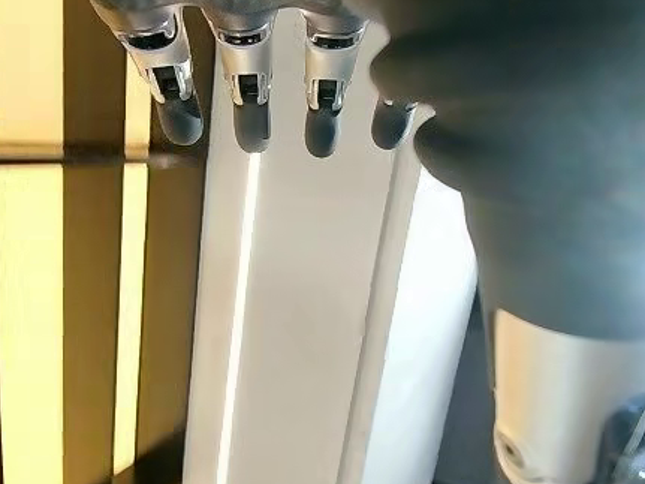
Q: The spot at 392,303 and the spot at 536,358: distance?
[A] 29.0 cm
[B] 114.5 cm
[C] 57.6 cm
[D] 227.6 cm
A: [C]
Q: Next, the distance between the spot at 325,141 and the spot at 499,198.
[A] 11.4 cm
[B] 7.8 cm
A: [A]
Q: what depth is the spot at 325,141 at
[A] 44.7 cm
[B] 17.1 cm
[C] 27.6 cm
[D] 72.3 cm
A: [B]
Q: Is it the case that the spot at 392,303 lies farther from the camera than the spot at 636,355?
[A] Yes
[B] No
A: [A]
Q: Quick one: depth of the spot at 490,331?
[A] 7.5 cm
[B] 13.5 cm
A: [A]
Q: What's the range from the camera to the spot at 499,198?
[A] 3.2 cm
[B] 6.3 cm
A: [B]
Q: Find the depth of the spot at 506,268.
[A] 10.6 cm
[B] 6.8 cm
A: [B]
